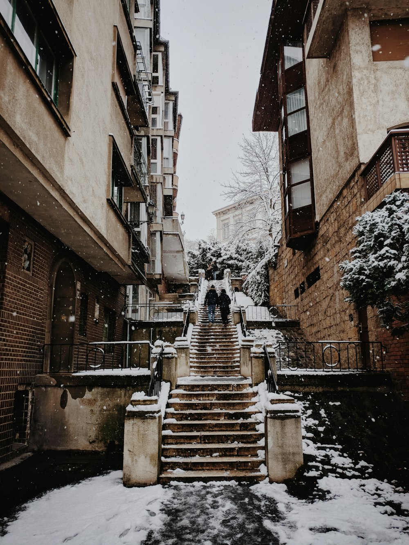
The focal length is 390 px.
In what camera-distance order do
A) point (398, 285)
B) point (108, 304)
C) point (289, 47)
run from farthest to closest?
point (289, 47)
point (108, 304)
point (398, 285)

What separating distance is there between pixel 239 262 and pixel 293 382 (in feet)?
94.5

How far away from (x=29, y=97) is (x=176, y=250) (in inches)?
695

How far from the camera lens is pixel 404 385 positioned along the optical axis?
347 inches

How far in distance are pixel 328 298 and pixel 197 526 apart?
10.0 meters

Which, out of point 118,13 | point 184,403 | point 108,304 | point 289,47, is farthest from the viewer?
point 289,47

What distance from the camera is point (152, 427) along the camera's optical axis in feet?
22.1

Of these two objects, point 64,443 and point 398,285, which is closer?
point 398,285

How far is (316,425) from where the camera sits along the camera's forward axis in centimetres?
829

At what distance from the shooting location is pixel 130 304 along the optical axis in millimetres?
18312

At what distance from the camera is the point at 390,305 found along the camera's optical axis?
7367 mm

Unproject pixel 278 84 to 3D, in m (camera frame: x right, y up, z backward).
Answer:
(3.85, 9.78, -20.41)

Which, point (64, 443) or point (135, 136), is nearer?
point (64, 443)

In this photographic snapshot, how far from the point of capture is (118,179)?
12.8m

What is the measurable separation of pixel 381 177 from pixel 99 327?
9.85 meters

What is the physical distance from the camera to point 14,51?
5617mm

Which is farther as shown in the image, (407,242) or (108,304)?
(108,304)

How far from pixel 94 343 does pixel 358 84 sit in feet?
34.3

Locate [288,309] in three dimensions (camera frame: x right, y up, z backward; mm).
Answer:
(4285, -1868, -19875)

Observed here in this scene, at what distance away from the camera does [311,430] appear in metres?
8.16

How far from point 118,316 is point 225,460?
10.0m

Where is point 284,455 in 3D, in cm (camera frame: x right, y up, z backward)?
(137, -312, -666)

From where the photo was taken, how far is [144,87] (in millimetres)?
19484
